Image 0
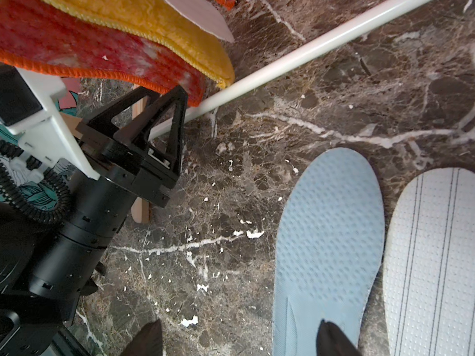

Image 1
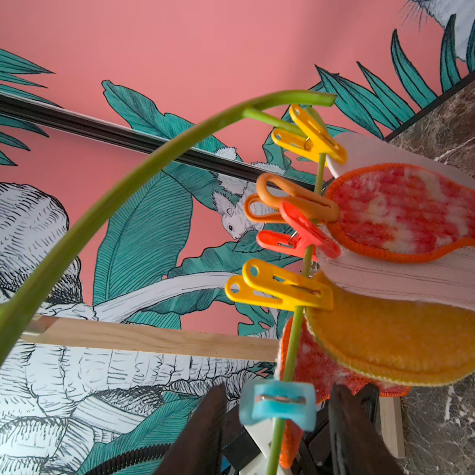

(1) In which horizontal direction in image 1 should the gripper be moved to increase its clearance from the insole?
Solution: left
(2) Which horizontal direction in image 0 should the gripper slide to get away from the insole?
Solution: left
